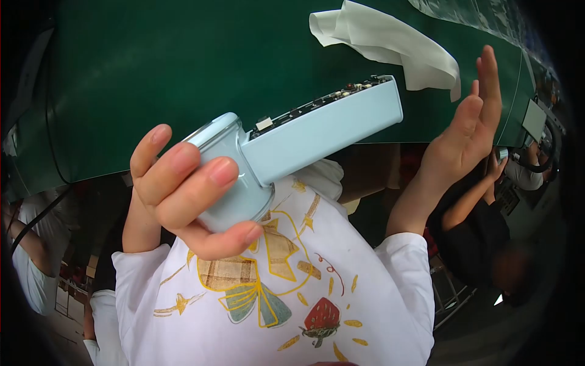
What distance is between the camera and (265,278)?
0.16 m

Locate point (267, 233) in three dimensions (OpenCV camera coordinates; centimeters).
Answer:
(-2.2, 6.1, 19.8)

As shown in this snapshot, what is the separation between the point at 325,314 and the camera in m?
0.14

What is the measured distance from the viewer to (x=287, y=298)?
0.15 metres

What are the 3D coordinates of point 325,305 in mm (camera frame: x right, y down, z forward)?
(35, 122, 144)

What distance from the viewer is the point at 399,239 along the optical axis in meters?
0.24

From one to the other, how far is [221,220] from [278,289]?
10.8 centimetres

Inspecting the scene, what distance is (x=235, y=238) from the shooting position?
90mm

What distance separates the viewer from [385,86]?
8.9cm

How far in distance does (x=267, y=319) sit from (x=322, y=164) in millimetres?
267

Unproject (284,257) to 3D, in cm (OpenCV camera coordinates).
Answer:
(-0.4, 8.0, 17.5)

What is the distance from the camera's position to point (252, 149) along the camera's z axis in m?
0.10

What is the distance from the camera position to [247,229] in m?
0.09

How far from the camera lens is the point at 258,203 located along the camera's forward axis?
10.3 centimetres
